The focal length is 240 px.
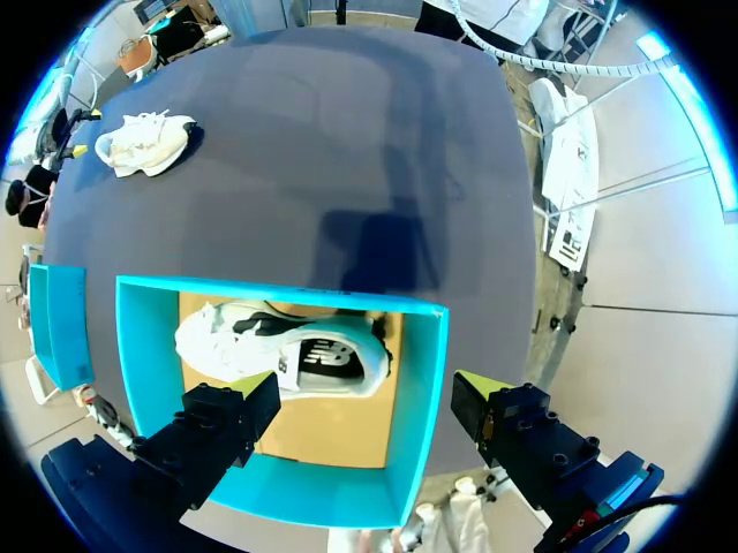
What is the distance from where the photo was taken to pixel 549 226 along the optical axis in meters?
1.135

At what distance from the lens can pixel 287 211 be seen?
0.328 meters

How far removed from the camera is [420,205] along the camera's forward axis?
0.341m

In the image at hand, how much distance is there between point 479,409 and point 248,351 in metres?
0.229

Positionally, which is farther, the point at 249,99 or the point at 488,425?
the point at 249,99

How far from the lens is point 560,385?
103.5cm

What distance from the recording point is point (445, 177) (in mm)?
344

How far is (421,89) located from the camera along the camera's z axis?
1.134ft

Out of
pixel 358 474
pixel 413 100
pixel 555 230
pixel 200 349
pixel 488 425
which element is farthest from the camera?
pixel 555 230

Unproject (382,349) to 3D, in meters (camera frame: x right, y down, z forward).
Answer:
(0.016, 0.070, 0.247)

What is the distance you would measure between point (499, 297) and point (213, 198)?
1.592 feet

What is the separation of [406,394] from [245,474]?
0.937ft

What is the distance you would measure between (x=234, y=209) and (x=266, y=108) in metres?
0.199

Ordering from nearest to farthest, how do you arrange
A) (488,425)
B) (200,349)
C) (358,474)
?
(488,425) → (200,349) → (358,474)

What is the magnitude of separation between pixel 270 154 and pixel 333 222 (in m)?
0.160

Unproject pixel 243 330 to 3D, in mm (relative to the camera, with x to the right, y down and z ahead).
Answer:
(-139, 54, 247)

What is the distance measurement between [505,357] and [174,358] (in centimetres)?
54.8

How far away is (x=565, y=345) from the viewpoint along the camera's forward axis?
1163 millimetres

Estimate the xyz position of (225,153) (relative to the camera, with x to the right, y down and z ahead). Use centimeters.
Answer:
(-24.1, -21.9, 32.2)

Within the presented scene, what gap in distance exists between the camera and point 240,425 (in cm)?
6.3

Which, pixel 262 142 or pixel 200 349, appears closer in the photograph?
pixel 200 349

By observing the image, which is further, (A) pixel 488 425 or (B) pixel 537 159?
(B) pixel 537 159

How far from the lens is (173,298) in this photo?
0.298 meters
